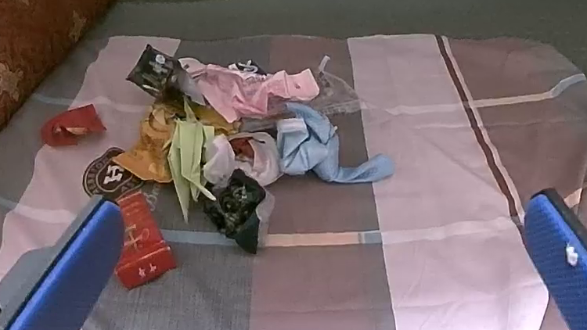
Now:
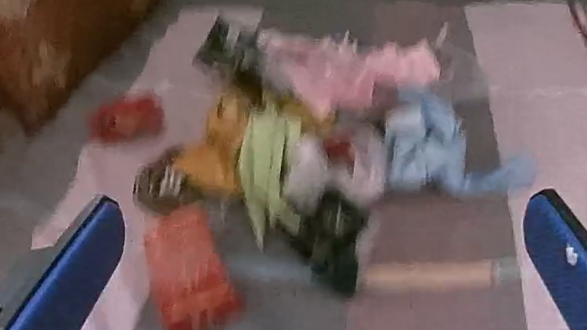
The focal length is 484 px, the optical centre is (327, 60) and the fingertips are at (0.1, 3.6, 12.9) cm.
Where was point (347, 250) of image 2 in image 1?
[250, 219]
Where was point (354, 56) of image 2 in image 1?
[254, 79]
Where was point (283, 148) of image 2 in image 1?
[202, 148]
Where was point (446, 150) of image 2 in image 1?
[323, 149]
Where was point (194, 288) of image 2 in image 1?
[140, 251]
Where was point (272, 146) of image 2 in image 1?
[193, 147]
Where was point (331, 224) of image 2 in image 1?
[238, 198]
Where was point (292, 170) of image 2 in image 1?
[209, 161]
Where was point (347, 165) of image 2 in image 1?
[249, 159]
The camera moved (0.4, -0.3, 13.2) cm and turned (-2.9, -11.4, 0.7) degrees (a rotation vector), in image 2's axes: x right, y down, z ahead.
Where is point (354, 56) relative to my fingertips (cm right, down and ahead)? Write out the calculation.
Same point in image 1: (254, 79)
Lens distortion: small
Corrected for the turn = (254, 79) rotated by (2.9, 11.4, -0.7) degrees = (351, 55)
Parallax in x = 351 - 354 = -3 px, too small to triangulate
Depth: about 38.3 cm
Right of the camera = (x - centre x) * depth / focal length = (354 - 327) * 38.3 / 484 = 2.1 cm
Down from the camera = (y - centre y) * depth / focal length = (56 - 60) * 38.3 / 484 = -0.3 cm
Offset = (right, down, depth) - fingertips = (2.1, -0.3, 38.3) - (0.1, 3.6, 12.9) = (2.0, -3.9, 25.4) cm
Is that point where the fingertips would close? no
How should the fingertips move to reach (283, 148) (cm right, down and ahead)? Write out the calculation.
Same point in image 1: (202, 148)
Lens distortion: small
Corrected for the turn = (202, 148) rotated by (2.9, 11.4, -0.7) degrees = (302, 121)
Parallax in y = 121 - 148 = -27 px
Pixels from centre = 121 - 60 = 61 px
Depth = (focal length * move down - pixels from centre * move ahead) / parallax = (484 * (-0.3) - 61 * 13.2) / (-27) = (-145.2 - 805.2) / (-27) = -950.4 / (-27) = 35.2 cm
Right of the camera = (x - centre x) * depth / focal length = (283 - 327) * 35.2 / 484 = -3.2 cm
Down from the camera = (y - centre y) * depth / focal length = (148 - 60) * 35.2 / 484 = 6.4 cm
Offset = (right, down, depth) - fingertips = (-3.2, 6.4, 35.2) - (0.1, 3.6, 12.9) = (-3.3, 2.8, 22.3) cm
Is that point where the fingertips would close? no
